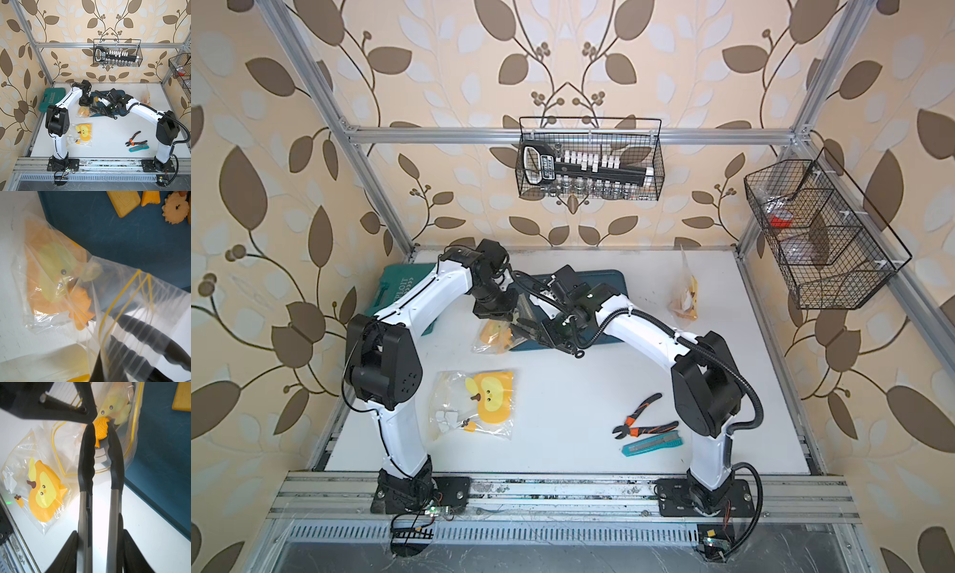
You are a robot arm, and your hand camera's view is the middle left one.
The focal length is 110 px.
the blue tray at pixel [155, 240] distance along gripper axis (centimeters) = 12.9
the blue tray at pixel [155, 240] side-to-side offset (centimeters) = right by 7.8
